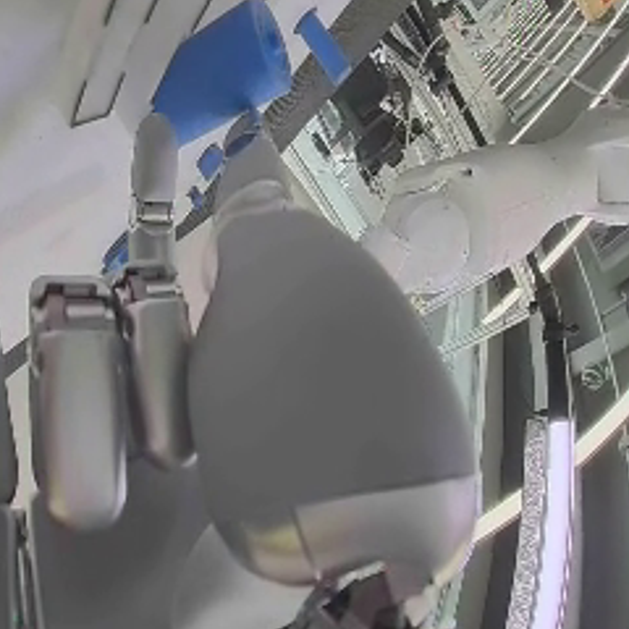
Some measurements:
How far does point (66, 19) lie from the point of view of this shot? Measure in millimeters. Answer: Roughly 68 millimeters.
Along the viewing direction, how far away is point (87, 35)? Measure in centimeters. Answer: Roughly 7 centimeters.
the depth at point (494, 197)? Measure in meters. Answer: The depth is 0.35 meters.
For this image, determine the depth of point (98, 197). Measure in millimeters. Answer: Maybe 181 millimeters.
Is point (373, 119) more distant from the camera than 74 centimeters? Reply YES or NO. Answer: YES
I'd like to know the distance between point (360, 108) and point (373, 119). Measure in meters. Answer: Just about 0.07 meters.
